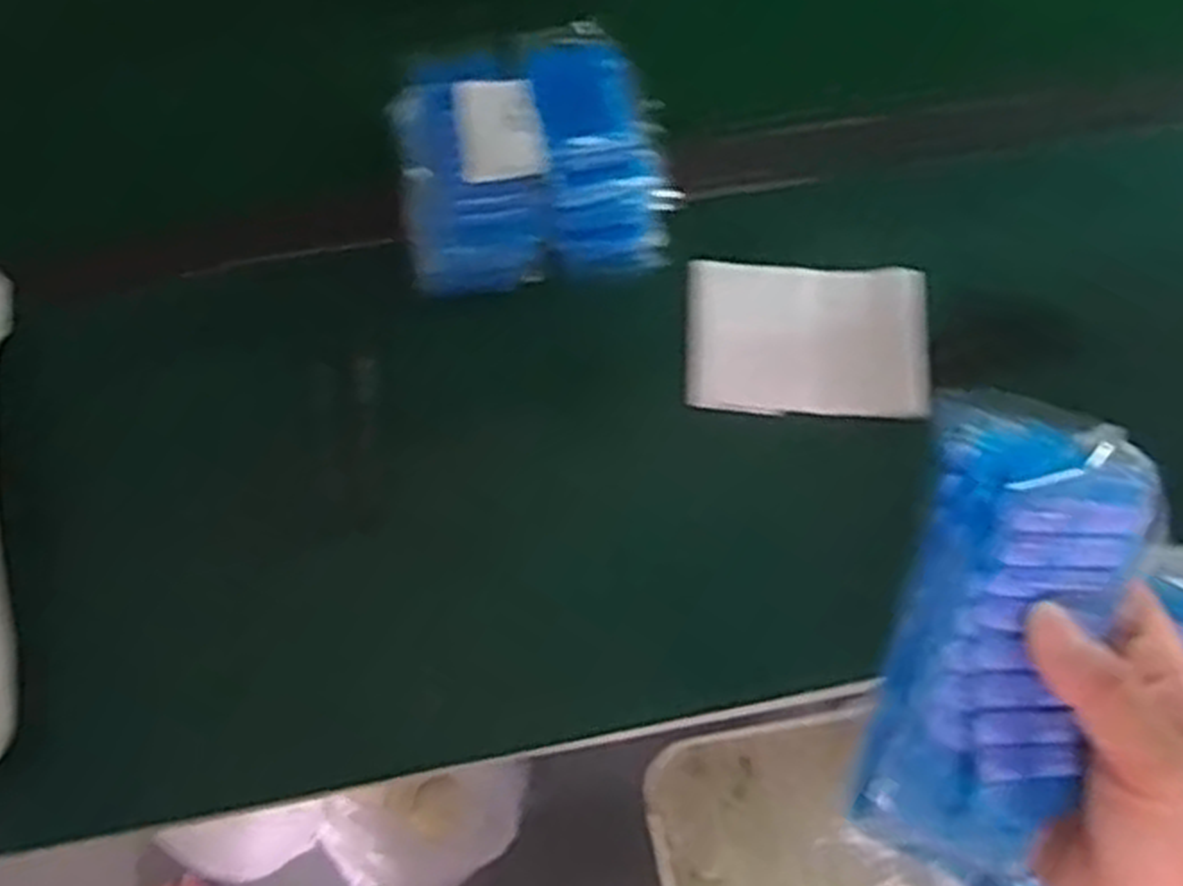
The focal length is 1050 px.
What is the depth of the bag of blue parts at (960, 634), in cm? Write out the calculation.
Opposite edges: (1062, 411), (963, 879)
True span ≈ 15.5 cm
Span in pixels = sqrt((1062 - 963)^2 + (879 - 411)^2) = 478 px
Distance = focal length * true span / span in pixels = 1050 * 15.5 / 478 = 34.0 cm
